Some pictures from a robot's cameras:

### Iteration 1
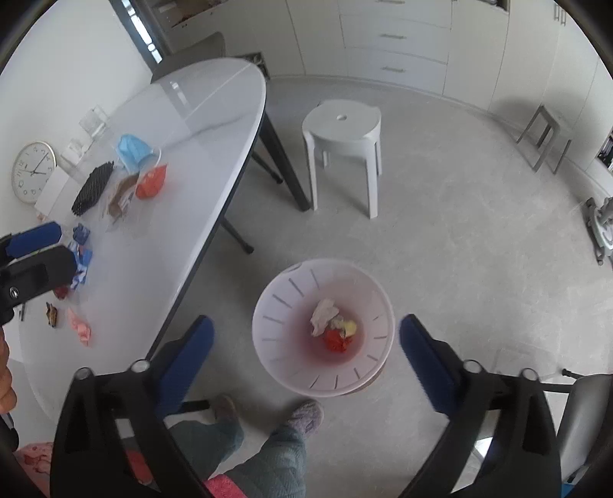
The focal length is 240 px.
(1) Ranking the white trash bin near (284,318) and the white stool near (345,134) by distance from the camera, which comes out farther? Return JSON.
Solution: {"answer": "white stool"}
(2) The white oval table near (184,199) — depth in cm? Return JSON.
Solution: {"answer_cm": 26.7}
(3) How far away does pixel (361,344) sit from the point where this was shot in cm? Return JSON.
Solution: {"answer_cm": 57.0}
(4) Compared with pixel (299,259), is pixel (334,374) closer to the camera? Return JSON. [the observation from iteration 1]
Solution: {"answer": true}

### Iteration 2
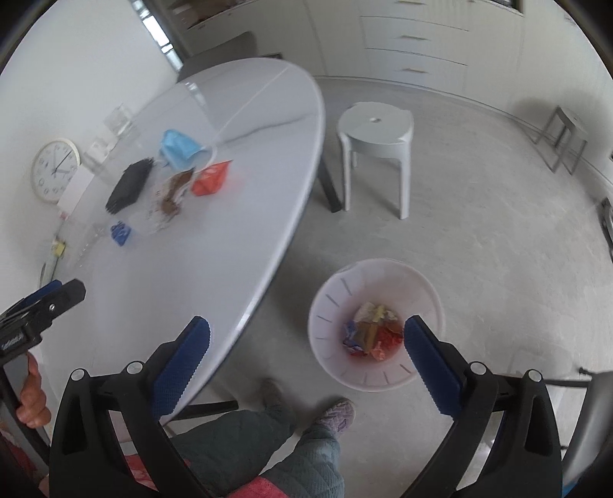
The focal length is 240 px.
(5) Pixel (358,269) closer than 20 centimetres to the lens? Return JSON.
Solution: {"answer": false}
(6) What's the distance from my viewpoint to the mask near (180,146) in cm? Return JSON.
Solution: {"answer_cm": 34.1}
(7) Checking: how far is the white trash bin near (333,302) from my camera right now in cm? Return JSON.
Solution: {"answer_cm": 50.3}
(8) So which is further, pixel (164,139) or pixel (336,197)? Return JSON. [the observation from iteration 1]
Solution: {"answer": "pixel (336,197)"}
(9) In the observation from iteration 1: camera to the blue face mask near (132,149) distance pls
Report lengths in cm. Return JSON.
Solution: {"answer_cm": 31.4}
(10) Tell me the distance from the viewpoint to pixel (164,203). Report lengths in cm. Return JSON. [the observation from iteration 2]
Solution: {"answer_cm": 27.9}
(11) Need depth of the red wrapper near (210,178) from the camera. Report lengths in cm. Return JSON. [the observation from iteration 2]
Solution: {"answer_cm": 28.6}
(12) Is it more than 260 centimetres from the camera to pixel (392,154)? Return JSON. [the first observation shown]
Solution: {"answer": false}
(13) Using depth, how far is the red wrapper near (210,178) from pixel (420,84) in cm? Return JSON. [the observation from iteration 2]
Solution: {"answer_cm": 192.3}
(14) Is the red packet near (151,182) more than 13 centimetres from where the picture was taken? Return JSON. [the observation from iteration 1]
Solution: {"answer": true}
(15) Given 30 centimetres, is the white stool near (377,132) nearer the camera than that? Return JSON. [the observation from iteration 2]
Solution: {"answer": false}
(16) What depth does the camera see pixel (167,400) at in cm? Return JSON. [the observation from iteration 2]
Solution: {"answer_cm": 6.1}
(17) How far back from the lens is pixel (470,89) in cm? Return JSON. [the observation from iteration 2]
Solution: {"answer_cm": 112.6}
